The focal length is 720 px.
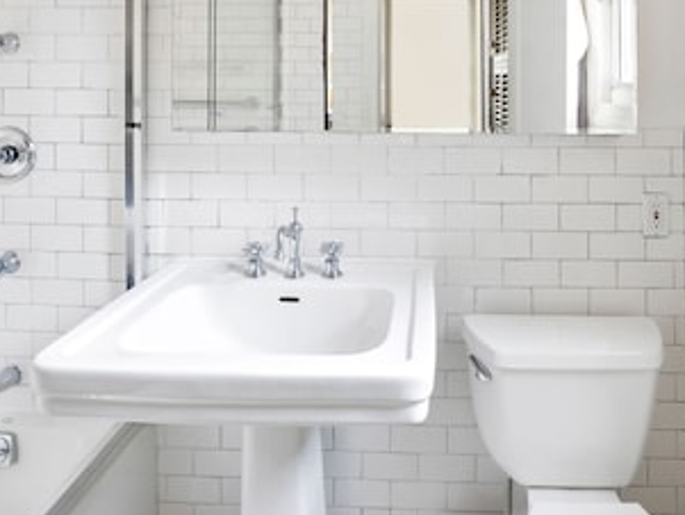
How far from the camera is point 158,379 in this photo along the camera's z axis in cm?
123

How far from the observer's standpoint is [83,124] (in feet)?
6.33

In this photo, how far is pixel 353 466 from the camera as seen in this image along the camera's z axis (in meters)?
1.98

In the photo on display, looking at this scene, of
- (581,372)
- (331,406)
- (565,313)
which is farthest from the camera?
(565,313)

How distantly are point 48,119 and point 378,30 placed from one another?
89 centimetres

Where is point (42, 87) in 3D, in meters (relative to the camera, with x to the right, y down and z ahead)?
(-0.77, -0.45, 1.93)

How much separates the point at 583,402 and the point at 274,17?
1.17m

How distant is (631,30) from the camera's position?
1655 millimetres

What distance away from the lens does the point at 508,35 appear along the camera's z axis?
5.54ft

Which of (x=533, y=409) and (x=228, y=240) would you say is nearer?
(x=533, y=409)

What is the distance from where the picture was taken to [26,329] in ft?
6.69

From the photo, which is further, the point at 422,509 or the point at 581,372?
the point at 422,509

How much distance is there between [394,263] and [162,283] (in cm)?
56

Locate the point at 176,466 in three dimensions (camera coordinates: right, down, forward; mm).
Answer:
(-433, 547, 2071)

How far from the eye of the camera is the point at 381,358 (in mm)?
1236

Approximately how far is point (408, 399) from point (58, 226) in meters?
1.20

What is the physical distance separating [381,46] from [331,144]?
282 mm

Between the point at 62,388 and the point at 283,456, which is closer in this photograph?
the point at 62,388

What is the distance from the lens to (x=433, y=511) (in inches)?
77.6

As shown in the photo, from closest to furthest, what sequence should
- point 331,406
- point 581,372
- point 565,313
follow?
point 331,406, point 581,372, point 565,313

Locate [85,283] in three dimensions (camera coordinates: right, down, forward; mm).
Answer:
(-664, 58, 1998)

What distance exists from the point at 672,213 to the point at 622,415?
0.54 metres

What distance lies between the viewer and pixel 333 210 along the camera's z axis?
1865 millimetres
